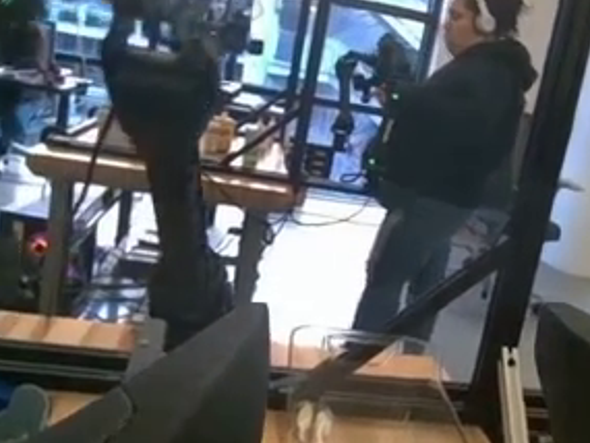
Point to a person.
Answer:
[444, 150]

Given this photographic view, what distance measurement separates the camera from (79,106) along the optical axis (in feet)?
12.173

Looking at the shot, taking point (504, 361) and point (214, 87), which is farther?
point (504, 361)

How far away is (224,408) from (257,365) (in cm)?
1.4

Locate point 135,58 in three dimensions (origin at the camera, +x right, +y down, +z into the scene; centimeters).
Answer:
(-12.1, -12.5, 52.7)

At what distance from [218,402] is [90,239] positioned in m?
2.502

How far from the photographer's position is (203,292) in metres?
0.714

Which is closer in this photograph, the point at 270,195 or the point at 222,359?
the point at 222,359

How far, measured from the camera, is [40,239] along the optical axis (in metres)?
2.532

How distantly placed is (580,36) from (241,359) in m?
0.714

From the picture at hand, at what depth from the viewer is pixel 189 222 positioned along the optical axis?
0.653 m

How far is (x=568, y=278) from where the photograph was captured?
418.6 centimetres

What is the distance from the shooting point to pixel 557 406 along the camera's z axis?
0.095m

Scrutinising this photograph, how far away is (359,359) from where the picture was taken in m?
0.769

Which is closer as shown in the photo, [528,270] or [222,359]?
[222,359]

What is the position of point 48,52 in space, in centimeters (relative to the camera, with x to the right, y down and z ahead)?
(-131.0, -90.5, 370.4)

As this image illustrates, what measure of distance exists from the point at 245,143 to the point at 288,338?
4.988 ft

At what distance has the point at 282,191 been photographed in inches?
80.21
